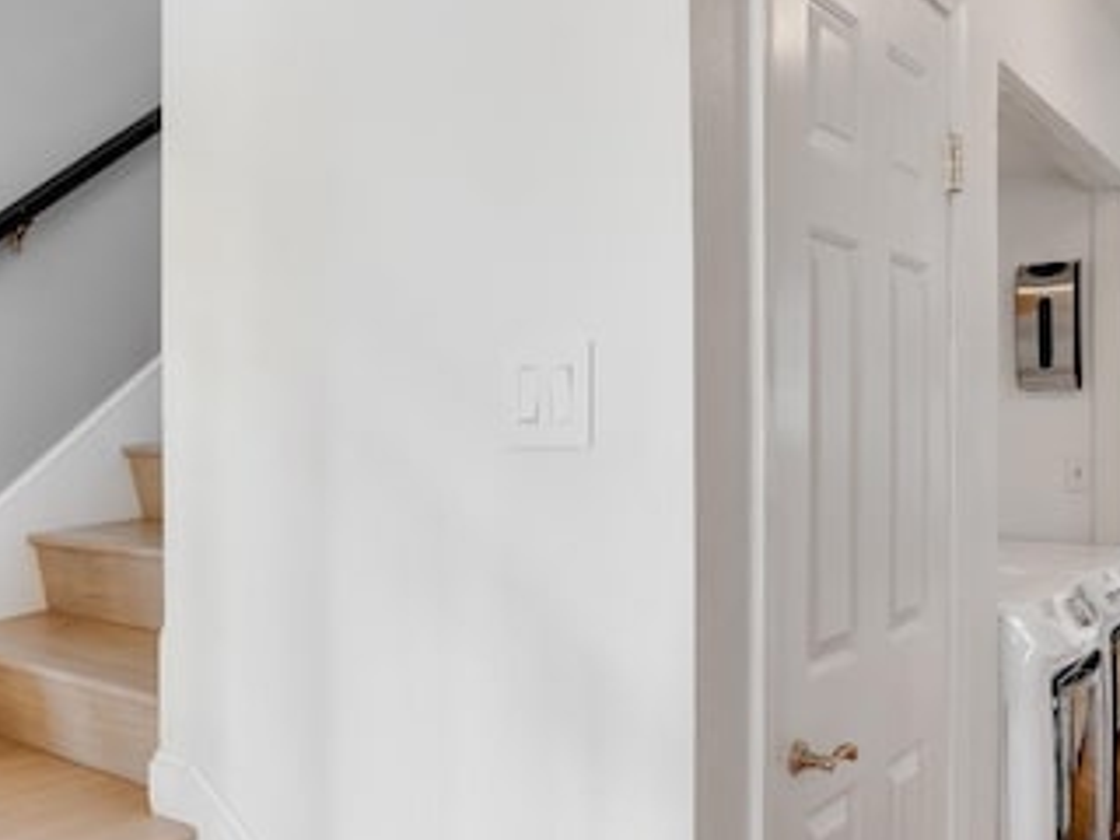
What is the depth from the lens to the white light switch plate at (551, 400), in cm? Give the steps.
Edge pixels: (551, 344), (551, 449)
True size across the line of sight ≈ 12.7 cm
Size in the image = 449 − 344 = 105 px
Focal length ≈ 1130 px
Depth = focal length × true size ÷ size in the image = 1130 × 12.7 ÷ 105 = 136.7 cm
